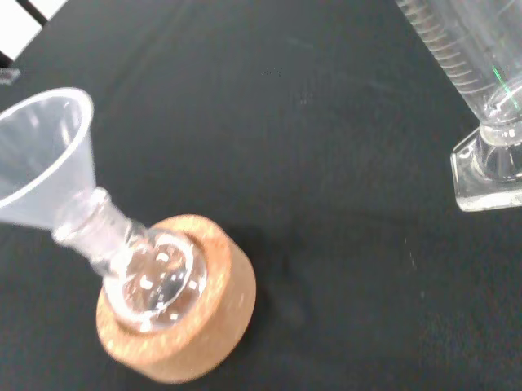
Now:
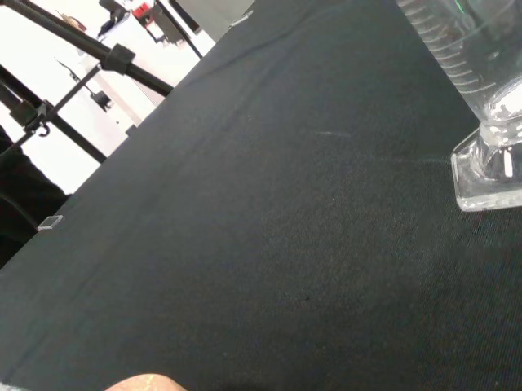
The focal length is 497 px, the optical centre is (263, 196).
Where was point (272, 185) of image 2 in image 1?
[249, 81]
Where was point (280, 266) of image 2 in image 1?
[262, 150]
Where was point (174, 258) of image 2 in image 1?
[164, 133]
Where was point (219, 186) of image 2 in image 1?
[197, 73]
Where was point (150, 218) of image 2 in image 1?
[130, 93]
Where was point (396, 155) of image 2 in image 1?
[351, 74]
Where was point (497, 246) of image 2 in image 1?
[411, 152]
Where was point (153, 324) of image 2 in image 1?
[157, 183]
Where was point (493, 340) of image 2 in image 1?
[400, 206]
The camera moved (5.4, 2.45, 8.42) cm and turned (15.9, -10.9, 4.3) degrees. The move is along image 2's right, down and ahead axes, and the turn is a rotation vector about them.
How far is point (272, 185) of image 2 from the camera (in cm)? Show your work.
Same point in image 1: (249, 81)
Lens distortion: small
Without the rotation = (249, 81) rotated by (-15.9, 10.9, -4.3) degrees = (341, 218)
Disparity in x = 341 - 272 = 69 px
Pixels from centre = 341 - 263 = 78 px
Depth = (focal length * move right - pixels from centre * move ahead) / disparity = (497 * 5.4 - 78 * 8.42) / 69 = (2683.8 - 656.76) / 69 = 2027.04 / 69 = 29.4 cm
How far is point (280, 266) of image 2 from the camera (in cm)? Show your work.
Same point in image 1: (262, 150)
Lens distortion: small
Without the rotation = (262, 150) rotated by (-15.9, 10.9, -4.3) degrees = (361, 286)
Disparity in x = 361 - 280 = 81 px
Pixels from centre = 361 - 263 = 98 px
Depth = (focal length * move right - pixels from centre * move ahead) / disparity = (497 * 5.4 - 98 * 8.42) / 81 = (2683.8 - 825.16) / 81 = 1858.64 / 81 = 22.9 cm
